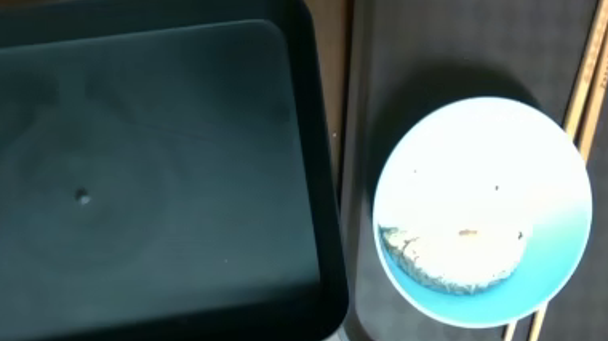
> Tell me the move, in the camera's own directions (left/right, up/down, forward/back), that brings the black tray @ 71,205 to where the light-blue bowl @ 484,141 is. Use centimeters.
23.1 cm to the right / 3.6 cm up / 0.5 cm forward
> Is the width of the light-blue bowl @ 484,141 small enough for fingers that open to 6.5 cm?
no
